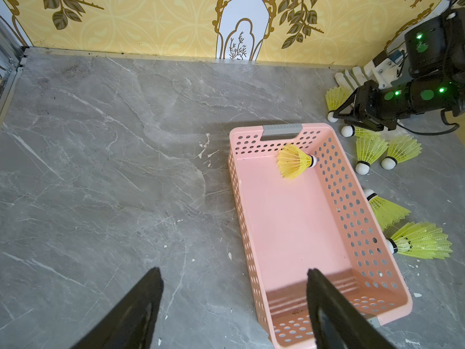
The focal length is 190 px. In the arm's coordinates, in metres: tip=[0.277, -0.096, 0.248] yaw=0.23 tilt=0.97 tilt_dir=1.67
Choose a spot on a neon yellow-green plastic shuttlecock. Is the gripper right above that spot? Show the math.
Neon yellow-green plastic shuttlecock: pixel (420, 240)
Spot straight below the gripper: (202, 280)
Offset right in the image ~ 0.383 m
Offset up in the image ~ 0.055 m
Image right, in the arm's axes = (cos(yaw), sin(yaw)) = (cos(0.23), sin(0.23)) = (0.974, 0.228)
Image up, in the arm's axes = (-sin(yaw), cos(yaw)) = (-0.228, 0.974)
Move = offset right * image right + offset up * image up = 0.383 * (0.974, 0.228) + 0.055 * (-0.228, 0.974) = (0.361, 0.141) m
Target = tip + move = (0.277, -0.096) + (0.361, 0.141) = (0.638, 0.045) m
Distance to move = sqrt(0.361**2 + 0.141**2) = 0.388 m
Lined up (within 0.02 m)? 0.388 >= 0.02, so no
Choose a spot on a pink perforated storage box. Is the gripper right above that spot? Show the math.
Pink perforated storage box: pixel (307, 222)
Spot straight below the gripper: (202, 280)
Offset right in the image ~ 0.197 m
Offset up in the image ~ 0.091 m
Image right, in the arm's axes = (cos(yaw), sin(yaw)) = (cos(0.23), sin(0.23)) = (0.974, 0.228)
Image up, in the arm's axes = (-sin(yaw), cos(yaw)) = (-0.228, 0.974)
Move = offset right * image right + offset up * image up = 0.197 * (0.974, 0.228) + 0.091 * (-0.228, 0.974) = (0.171, 0.134) m
Target = tip + move = (0.277, -0.096) + (0.171, 0.134) = (0.448, 0.038) m
Distance to move = sqrt(0.171**2 + 0.134**2) = 0.217 m
Lined up (within 0.02 m)? 0.217 >= 0.02, so no
